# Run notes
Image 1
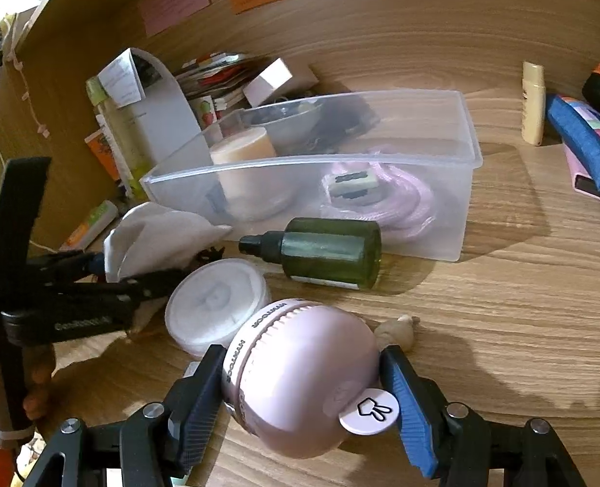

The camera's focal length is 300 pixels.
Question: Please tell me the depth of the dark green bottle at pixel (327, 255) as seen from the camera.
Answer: 16.7 centimetres

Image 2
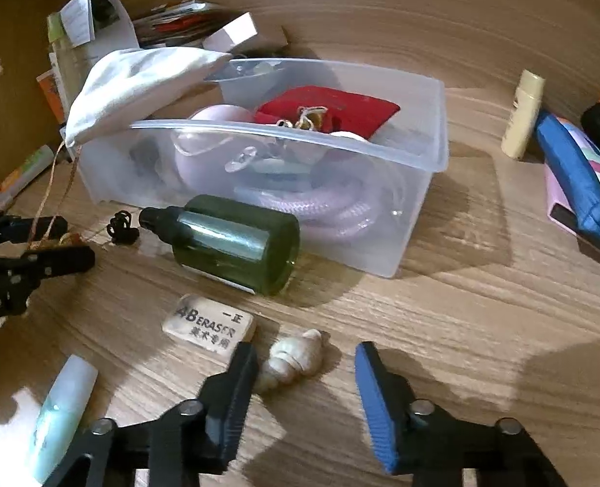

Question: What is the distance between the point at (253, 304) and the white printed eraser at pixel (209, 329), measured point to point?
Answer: 2.8 centimetres

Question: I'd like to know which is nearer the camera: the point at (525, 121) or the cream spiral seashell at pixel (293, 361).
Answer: the cream spiral seashell at pixel (293, 361)

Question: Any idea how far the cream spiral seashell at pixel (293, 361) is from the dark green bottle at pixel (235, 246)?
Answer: 5.4 centimetres

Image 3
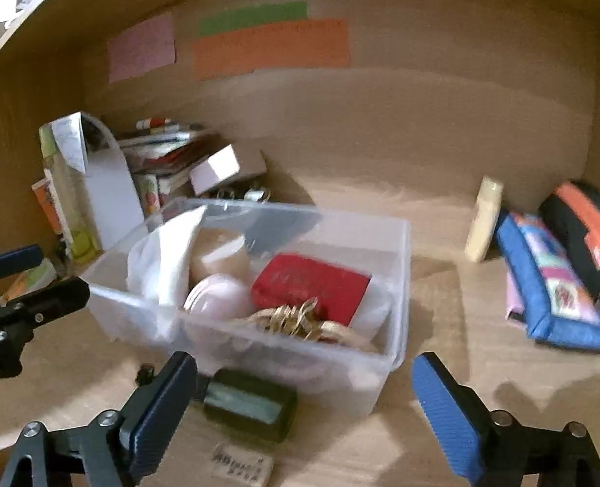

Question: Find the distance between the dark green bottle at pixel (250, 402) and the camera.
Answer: 15.9 centimetres

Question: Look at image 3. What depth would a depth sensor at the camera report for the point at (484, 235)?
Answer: 29.6 centimetres

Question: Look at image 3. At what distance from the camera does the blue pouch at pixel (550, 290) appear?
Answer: 18.5 centimetres

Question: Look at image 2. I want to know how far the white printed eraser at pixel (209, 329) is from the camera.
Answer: 12.4 centimetres

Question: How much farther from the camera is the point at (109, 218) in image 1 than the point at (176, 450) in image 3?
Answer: 22.6 centimetres

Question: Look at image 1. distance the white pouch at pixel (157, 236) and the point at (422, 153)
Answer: 25.5 centimetres

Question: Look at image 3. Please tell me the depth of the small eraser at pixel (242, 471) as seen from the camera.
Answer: 14.0 centimetres

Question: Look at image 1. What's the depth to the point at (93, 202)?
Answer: 42.6 centimetres

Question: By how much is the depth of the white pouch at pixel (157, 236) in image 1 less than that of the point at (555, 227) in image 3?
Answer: 4.9 centimetres

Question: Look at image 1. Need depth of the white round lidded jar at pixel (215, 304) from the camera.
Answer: 16.1 centimetres

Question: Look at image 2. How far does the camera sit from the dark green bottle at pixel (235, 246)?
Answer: 12.8 centimetres

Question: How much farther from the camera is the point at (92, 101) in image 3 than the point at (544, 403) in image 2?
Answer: 30.8 centimetres

